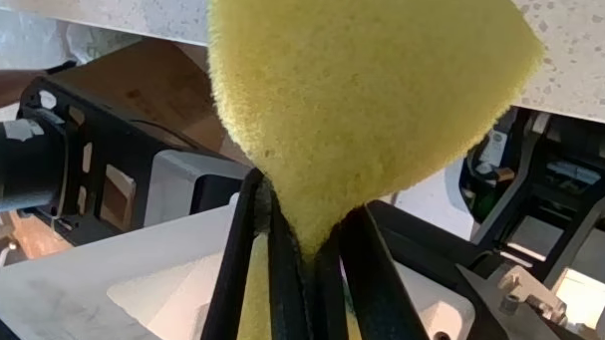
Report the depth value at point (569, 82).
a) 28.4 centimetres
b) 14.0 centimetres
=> a
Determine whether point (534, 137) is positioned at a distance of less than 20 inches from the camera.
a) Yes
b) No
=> b
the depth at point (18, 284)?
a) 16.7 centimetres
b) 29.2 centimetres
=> b
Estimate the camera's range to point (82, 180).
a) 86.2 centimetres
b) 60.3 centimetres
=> b
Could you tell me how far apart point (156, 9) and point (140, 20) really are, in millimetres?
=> 23 millimetres.
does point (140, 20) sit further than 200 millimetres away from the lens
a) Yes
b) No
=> a
